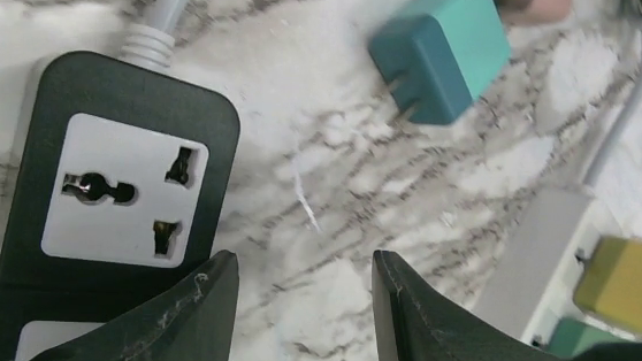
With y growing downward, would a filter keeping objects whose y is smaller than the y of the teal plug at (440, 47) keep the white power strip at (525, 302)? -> No
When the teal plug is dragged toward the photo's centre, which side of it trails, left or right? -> Right
